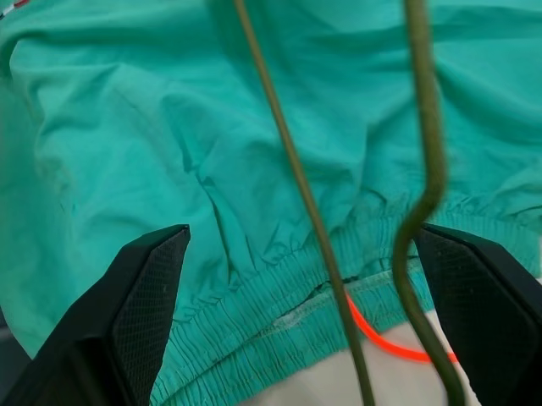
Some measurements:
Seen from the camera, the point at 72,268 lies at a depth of 17.6 cm.
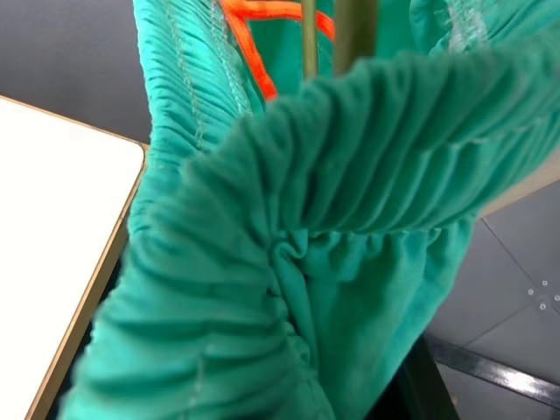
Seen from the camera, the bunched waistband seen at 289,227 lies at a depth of 6.5 cm.
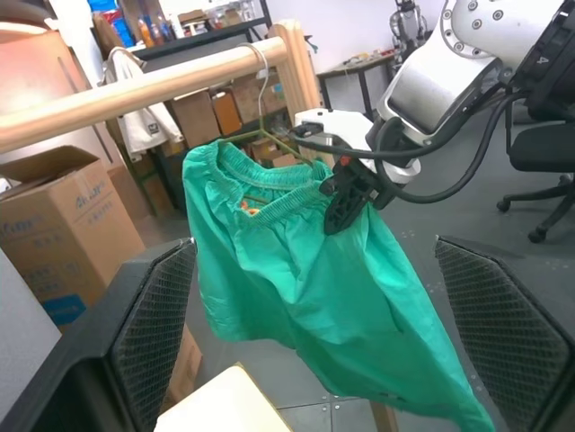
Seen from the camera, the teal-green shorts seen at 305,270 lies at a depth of 38.8 cm.
